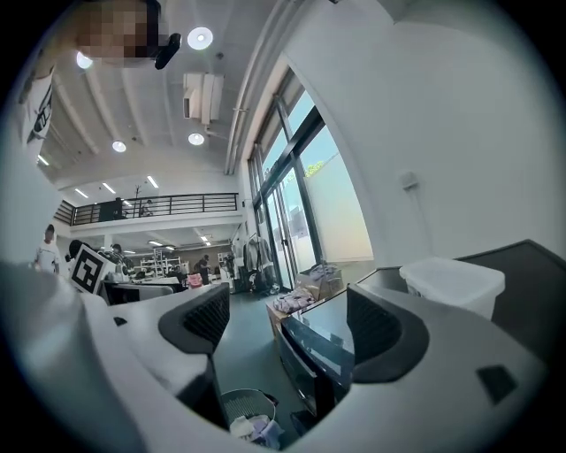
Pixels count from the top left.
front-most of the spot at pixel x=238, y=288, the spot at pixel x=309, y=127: the spot at pixel x=309, y=127
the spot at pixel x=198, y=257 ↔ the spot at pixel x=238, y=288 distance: 10.4 feet
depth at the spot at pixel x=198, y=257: 18.3 feet
